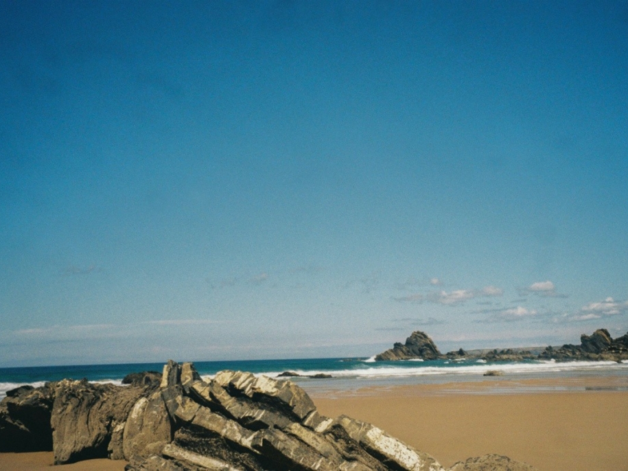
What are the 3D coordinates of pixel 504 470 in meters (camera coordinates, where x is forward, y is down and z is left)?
(6.76, 3.32, -2.69)

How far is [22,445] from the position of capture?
35.7 ft

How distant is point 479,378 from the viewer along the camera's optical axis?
3436 centimetres

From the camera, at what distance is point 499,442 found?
35.0 ft

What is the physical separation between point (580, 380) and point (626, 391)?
8.53 meters

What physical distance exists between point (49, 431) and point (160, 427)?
352cm

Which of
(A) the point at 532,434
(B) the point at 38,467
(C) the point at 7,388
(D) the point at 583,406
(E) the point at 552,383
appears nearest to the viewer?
(B) the point at 38,467

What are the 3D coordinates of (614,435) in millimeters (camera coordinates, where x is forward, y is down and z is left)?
(10962, 4576, -6861)

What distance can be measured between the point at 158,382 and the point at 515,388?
18.6 meters

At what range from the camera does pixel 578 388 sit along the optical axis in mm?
22396

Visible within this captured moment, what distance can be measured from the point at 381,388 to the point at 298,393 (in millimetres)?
20733

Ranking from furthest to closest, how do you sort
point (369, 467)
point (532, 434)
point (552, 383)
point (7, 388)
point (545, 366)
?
point (545, 366) → point (7, 388) → point (552, 383) → point (532, 434) → point (369, 467)

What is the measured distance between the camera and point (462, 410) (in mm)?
15582

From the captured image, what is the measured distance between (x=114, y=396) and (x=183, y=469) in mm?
4255

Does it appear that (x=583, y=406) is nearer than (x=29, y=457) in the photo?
No

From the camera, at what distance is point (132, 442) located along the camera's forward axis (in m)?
9.21

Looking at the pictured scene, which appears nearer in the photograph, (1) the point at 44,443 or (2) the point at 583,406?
(1) the point at 44,443

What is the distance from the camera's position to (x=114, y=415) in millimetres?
9958

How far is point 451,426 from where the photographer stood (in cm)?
1290

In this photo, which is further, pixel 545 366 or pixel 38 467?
pixel 545 366

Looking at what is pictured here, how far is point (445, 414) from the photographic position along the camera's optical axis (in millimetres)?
15036

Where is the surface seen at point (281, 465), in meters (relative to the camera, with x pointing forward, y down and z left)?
(7.33, 3.53, 0.50)

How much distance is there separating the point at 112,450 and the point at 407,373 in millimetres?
40939
